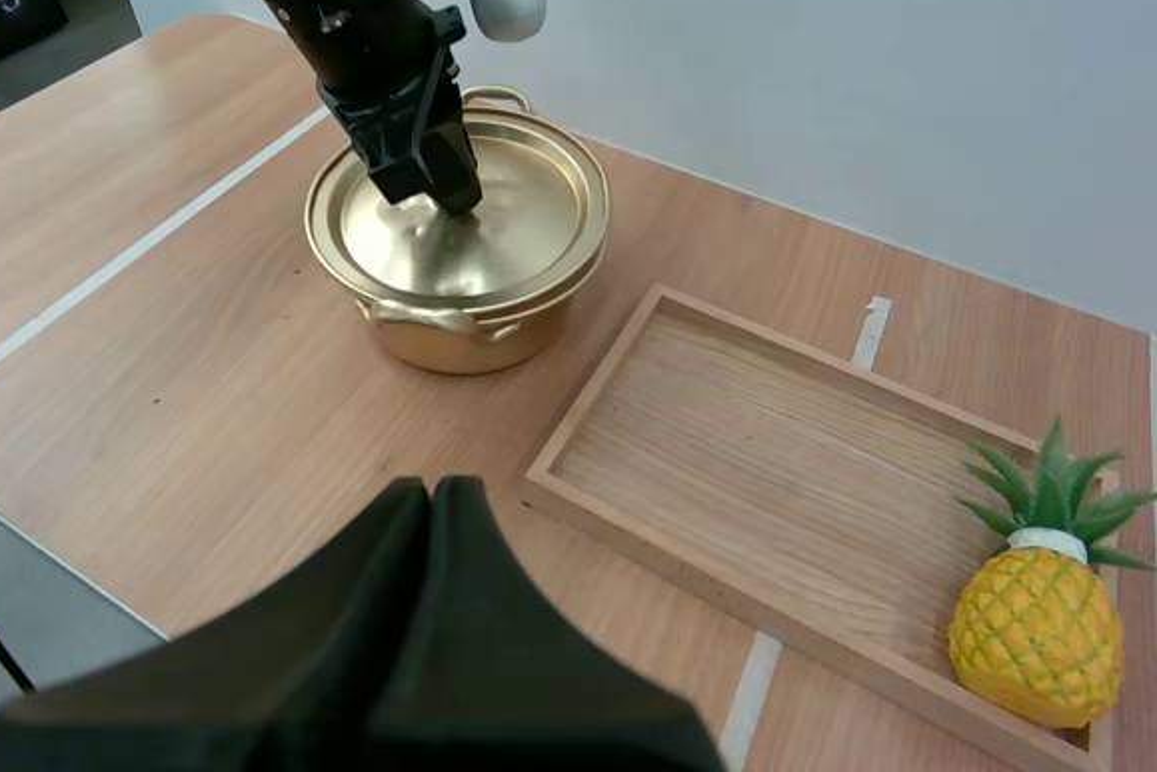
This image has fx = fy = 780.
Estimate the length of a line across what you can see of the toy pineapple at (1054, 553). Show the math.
Physical size: about 12.9 cm
Opposite edges: (1041, 724), (1064, 430)
Size in pixels = sqrt((1064 - 1041)^2 + (724 - 430)^2) = 295 px
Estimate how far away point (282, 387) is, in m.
0.443
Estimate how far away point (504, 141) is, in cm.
48.7
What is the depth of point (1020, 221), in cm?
49.0
